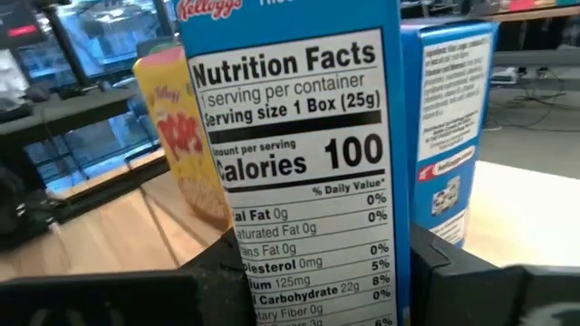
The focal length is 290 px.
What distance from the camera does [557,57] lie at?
7.128ft

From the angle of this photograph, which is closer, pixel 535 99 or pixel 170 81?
pixel 170 81

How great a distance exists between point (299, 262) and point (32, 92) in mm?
1465

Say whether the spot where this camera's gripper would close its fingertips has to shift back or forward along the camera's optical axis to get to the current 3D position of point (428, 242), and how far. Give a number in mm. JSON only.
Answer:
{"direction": "back", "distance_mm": 38}

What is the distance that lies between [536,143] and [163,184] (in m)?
2.48

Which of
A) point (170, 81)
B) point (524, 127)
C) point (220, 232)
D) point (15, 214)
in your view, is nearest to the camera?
point (170, 81)

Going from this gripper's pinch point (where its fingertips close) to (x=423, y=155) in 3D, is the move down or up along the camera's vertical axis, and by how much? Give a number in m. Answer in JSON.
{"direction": "up", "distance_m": 0.022}

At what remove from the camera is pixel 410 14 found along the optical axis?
2971mm

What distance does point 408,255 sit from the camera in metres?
0.06

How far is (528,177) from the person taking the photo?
0.21m

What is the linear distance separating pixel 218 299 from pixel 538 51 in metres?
3.05

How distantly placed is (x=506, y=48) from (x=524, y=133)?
88.8 cm

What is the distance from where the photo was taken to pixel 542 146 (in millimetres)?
1967

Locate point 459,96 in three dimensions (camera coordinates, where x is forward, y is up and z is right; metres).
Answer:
(0.107, 0.025, 0.060)

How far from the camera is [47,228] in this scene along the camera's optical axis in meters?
0.55

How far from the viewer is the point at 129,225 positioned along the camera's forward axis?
20.63 inches

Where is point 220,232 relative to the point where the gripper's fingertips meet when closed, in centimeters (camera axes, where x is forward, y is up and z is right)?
(10.6, -3.2, -6.6)

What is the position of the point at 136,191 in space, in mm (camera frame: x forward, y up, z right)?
(641, -61, -351)

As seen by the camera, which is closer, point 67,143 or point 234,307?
point 234,307

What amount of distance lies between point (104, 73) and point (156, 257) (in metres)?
3.32

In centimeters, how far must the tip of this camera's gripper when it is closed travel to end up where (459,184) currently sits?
6.3

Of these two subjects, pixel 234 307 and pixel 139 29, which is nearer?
pixel 234 307

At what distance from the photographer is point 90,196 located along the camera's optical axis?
2.030 feet

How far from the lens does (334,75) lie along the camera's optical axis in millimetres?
53

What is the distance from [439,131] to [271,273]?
3.26 inches

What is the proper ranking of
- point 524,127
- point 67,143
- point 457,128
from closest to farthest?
point 457,128, point 524,127, point 67,143

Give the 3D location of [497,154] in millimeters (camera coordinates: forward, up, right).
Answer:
(1979, 64, 1369)
